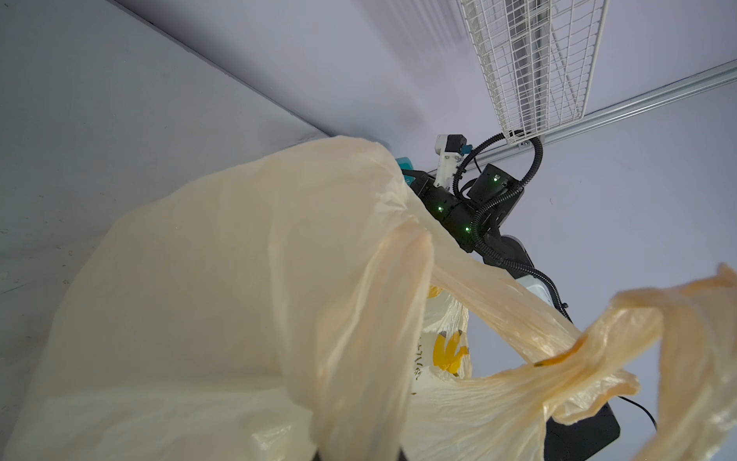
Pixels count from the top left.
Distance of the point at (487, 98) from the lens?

approx. 56 cm

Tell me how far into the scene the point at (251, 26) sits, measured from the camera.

approx. 34 cm

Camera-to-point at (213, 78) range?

approx. 35 cm

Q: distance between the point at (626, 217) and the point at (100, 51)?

approx. 97 cm

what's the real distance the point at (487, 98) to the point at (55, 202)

approx. 66 cm

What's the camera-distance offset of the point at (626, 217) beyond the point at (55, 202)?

approx. 43 cm

